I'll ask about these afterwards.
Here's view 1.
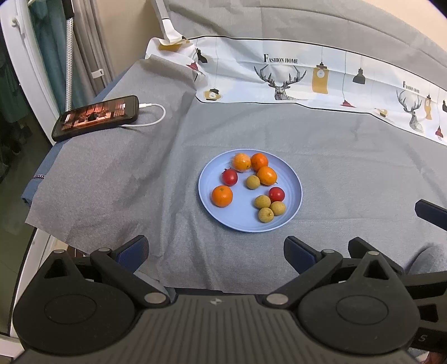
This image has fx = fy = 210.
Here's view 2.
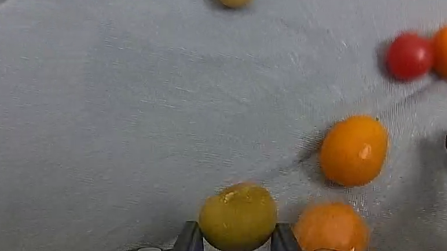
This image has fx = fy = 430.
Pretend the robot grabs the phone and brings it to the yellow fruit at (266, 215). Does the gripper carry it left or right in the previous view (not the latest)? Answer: right
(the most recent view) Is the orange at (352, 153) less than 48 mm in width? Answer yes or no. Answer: yes
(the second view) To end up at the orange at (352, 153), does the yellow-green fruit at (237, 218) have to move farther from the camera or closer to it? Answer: farther
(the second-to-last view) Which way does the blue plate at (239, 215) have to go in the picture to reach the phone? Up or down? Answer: up
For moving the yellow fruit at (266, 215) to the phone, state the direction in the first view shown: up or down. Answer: up
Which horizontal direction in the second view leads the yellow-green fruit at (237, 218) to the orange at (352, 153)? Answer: right
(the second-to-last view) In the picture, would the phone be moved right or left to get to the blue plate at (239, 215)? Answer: right
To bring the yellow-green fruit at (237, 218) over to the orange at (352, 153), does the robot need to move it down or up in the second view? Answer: up
